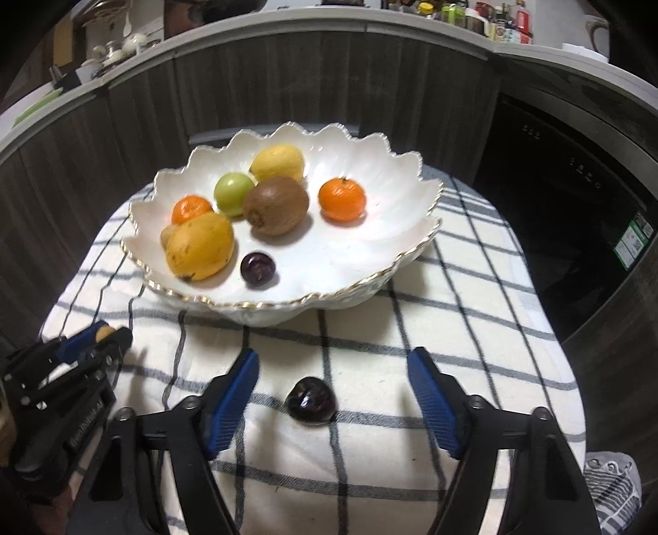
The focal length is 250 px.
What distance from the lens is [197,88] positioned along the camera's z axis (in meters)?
0.535

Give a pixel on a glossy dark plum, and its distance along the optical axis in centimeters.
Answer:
(311, 398), 12.9 centimeters

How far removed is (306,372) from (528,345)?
189 mm

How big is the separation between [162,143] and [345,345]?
3.235 ft

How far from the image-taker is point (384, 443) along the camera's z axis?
0.130 meters

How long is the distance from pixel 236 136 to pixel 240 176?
9.7cm

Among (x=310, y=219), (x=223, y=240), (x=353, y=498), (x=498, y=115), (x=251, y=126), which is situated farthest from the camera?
(x=251, y=126)

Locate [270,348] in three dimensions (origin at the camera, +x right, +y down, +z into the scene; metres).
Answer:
(-0.044, 0.046, 0.171)

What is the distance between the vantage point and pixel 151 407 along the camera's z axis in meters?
0.130

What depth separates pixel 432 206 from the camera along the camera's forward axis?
7.20 inches

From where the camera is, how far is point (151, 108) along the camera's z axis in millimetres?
554

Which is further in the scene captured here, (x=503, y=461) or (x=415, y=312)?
(x=415, y=312)

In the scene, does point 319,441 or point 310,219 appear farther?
point 310,219

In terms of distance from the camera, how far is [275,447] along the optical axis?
126 millimetres

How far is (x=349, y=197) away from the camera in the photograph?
0.227 m

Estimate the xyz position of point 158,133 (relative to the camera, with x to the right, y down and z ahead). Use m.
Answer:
(-0.633, -0.546, 0.639)

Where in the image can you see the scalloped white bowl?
[370,268]

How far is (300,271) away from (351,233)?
6.7cm

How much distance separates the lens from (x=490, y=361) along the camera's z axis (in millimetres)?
162
